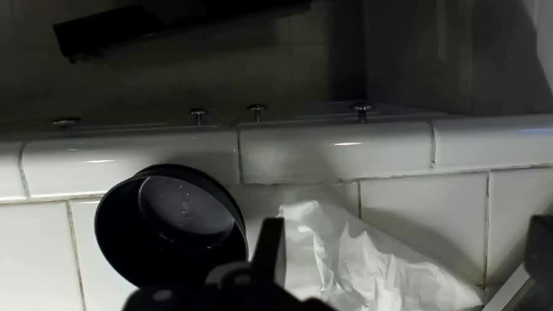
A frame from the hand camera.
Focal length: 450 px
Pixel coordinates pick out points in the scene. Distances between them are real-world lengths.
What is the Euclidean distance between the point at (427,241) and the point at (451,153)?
7.7cm.
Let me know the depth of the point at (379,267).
34.3cm.
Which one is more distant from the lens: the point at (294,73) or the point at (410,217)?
The point at (294,73).
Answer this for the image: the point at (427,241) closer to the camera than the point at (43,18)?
Yep.
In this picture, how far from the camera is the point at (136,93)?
127.4cm.
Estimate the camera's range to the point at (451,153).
35.8cm.
